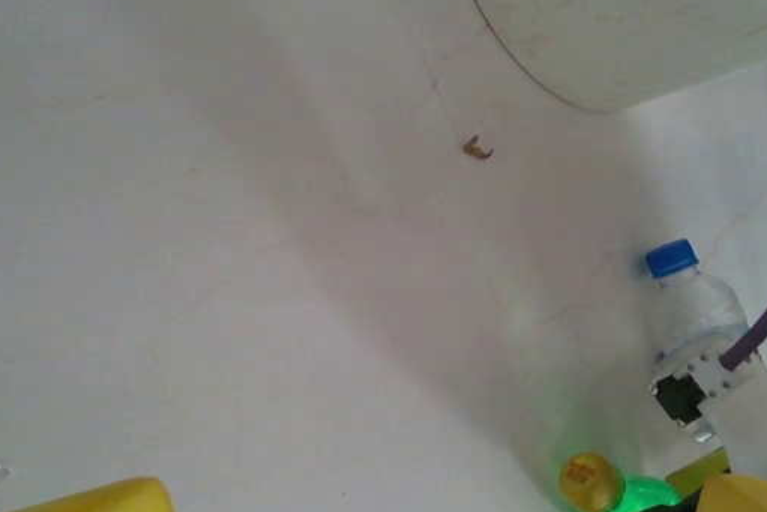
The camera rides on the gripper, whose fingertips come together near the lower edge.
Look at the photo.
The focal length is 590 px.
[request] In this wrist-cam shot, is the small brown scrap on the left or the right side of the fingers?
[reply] Right.
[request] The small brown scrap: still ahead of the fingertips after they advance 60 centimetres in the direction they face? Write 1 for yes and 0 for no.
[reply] 0
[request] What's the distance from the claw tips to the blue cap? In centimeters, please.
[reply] 34.0 centimetres.
